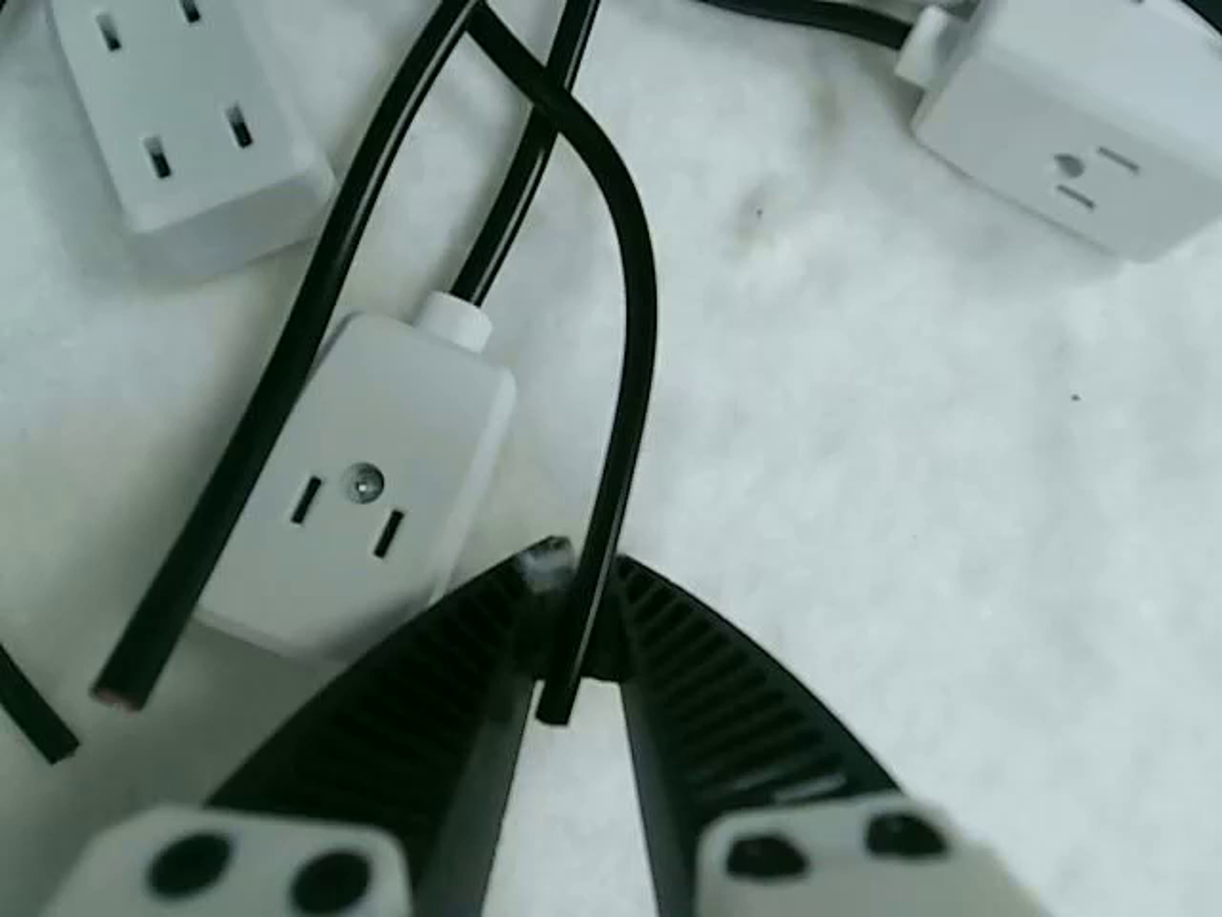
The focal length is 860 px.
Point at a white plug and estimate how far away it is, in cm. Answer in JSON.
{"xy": [222, 180], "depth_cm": 11.8}
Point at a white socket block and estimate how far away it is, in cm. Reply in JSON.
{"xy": [1075, 106], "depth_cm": 12.5}
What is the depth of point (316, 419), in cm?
11.7
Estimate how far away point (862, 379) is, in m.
0.14
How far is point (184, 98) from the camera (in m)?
0.12
